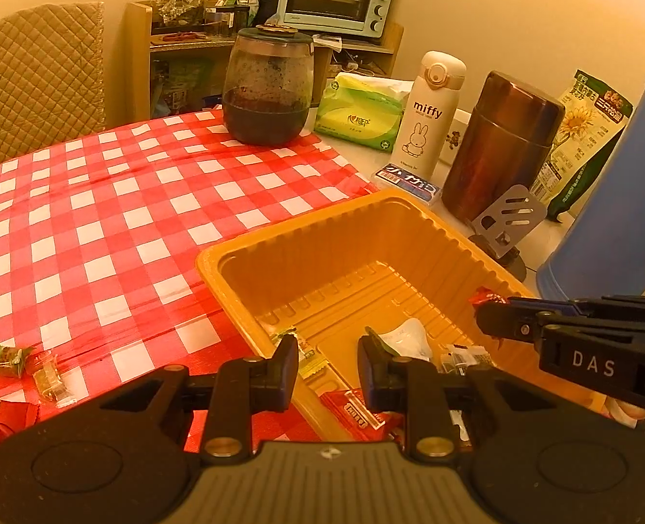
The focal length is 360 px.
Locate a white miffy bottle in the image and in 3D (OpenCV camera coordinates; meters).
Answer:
[429, 113], at (0.139, -0.193, 0.430)

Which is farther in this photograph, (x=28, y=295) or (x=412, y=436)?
(x=28, y=295)

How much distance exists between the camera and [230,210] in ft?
1.231

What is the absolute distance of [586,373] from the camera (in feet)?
0.350

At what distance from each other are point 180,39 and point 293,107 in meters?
0.605

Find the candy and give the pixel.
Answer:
(484, 297)

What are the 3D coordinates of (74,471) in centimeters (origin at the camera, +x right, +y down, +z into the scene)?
(-4.4, 3.8, 4.5)

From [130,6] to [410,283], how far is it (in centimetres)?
115.9

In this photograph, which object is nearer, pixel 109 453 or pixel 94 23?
pixel 109 453

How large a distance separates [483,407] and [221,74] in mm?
1436

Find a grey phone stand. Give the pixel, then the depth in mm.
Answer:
(509, 225), 356 mm

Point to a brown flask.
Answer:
(504,142)

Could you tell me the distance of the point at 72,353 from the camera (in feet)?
0.718

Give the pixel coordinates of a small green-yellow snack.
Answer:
(307, 360)

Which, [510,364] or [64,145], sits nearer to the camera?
[510,364]

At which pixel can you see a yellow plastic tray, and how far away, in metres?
(223, 259), 0.235 metres

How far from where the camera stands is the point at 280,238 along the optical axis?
26.3 cm

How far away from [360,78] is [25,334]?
558 mm

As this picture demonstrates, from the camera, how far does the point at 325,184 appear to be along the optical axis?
43.8 cm

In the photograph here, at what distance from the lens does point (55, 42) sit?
644mm

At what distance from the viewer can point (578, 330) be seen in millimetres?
118

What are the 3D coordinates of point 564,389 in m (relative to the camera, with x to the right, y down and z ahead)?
(0.189, 0.101, 0.225)

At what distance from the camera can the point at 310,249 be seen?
0.290m
